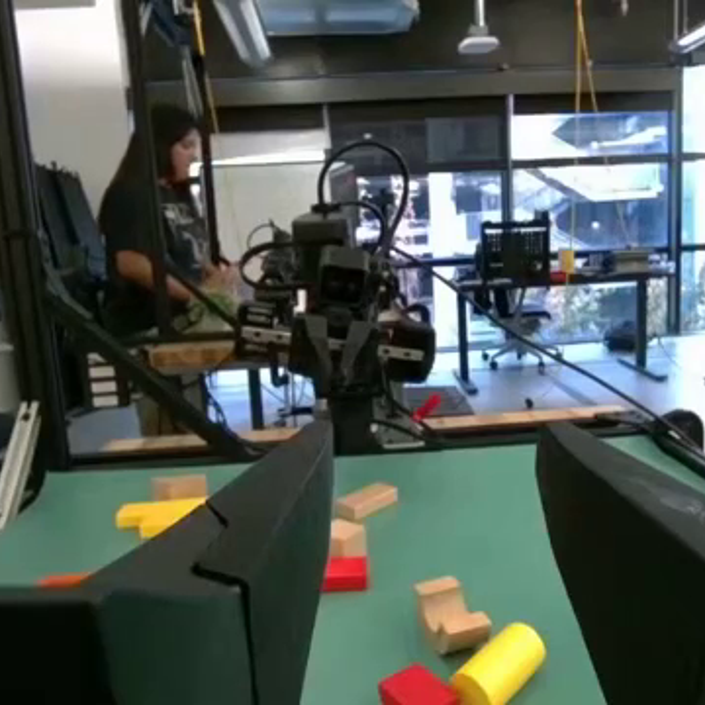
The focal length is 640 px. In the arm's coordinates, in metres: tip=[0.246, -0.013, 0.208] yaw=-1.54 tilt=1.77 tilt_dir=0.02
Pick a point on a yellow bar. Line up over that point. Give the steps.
Yellow bar: pixel (504, 664)
Where the gripper would land: below the image
Gap right in the image ≈ 0.048 m
Gap up in the image ≈ 0.225 m
Image right, in the arm's axes = (cos(yaw), sin(yaw)) = (cos(-1.54), sin(-1.54)) = (0.031, -1.000)
Image up, in the arm's axes = (-sin(yaw), cos(yaw)) = (1.000, 0.031)
Move = gap right · image right + gap up · image up = 0.048 · (0.031, -1.000) + 0.225 · (1.000, 0.031) = (0.226, -0.041) m
Goal = tip + move = (0.246, -0.013) + (0.226, -0.041) = (0.472, -0.054) m
Distance to move = √(0.226² + (-0.041)²) = 0.230 m
Already lined up (within 0.02 m)? 0.230 ≥ 0.02, so no
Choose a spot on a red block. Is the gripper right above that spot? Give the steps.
Red block: pixel (347, 568)
Where the gripper would land: below the image
Gap right in the image ≈ -0.052 m
Gap up in the image ≈ 0.365 m
Image right, in the arm's axes = (cos(yaw), sin(yaw)) = (cos(-1.54), sin(-1.54)) = (0.031, -1.000)
Image up, in the arm's axes = (-sin(yaw), cos(yaw)) = (1.000, 0.031)
Move = gap right · image right + gap up · image up = -0.052 · (0.031, -1.000) + 0.365 · (1.000, 0.031) = (0.363, 0.063) m
Goal = tip + move = (0.246, -0.013) + (0.363, 0.063) = (0.609, 0.050) m
Distance to move = √(0.363² + 0.063²) = 0.368 m
Lined up (within 0.02 m)? 0.368 ≥ 0.02, so no
